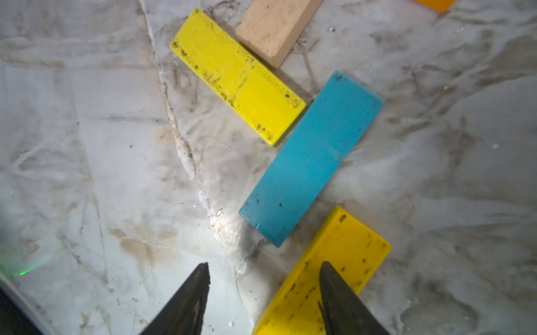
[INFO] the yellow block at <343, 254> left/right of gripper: right
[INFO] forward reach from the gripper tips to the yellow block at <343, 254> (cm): 0.6
